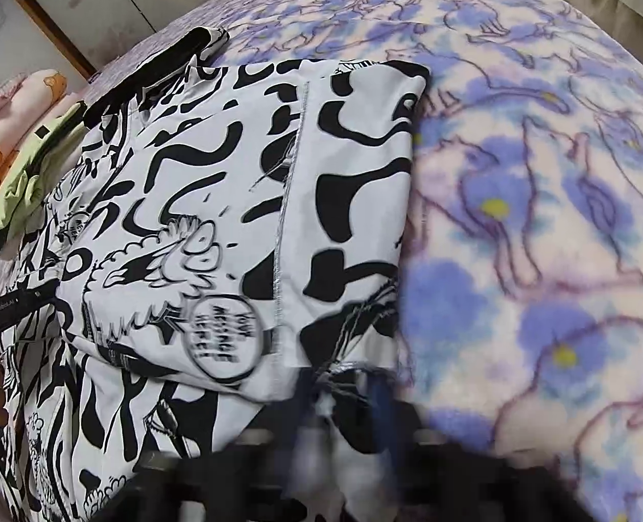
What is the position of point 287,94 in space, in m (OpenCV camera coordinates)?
(-0.029, -0.136, 0.226)

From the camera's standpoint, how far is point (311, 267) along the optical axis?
13.4cm

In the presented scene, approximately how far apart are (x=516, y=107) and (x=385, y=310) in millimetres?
162

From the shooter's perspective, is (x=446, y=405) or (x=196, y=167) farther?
(x=196, y=167)

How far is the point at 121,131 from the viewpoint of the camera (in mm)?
331

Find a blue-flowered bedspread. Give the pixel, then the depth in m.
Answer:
(570, 200), 0.121 m

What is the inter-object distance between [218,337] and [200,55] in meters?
0.373

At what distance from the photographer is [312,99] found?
189 mm

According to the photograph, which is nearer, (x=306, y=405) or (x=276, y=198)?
(x=306, y=405)

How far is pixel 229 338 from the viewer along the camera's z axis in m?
0.145

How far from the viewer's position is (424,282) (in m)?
0.136

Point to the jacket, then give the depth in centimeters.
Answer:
(217, 190), 20.0 centimeters

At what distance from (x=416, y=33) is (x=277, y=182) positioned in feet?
0.689

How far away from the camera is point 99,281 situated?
0.654ft

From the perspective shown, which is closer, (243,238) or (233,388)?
(233,388)

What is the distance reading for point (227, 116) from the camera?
0.244m

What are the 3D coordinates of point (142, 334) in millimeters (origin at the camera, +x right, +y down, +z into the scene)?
(-109, 41, 161)

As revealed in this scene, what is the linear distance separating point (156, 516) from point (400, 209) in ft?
0.483

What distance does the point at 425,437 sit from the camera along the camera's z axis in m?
0.071
